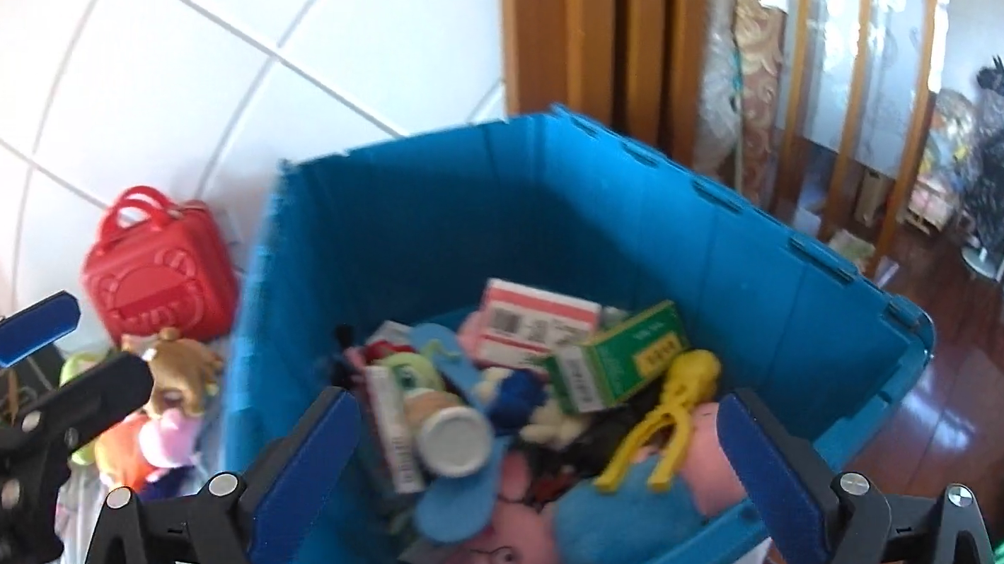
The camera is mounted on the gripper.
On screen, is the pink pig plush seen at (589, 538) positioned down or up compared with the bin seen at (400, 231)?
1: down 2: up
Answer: 1: down
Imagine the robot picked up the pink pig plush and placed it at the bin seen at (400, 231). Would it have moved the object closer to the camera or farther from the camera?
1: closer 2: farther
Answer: 2: farther
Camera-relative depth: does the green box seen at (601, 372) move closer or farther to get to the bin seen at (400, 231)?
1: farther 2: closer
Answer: 1: farther
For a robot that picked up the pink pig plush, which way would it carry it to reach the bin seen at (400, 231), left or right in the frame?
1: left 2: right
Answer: 1: left
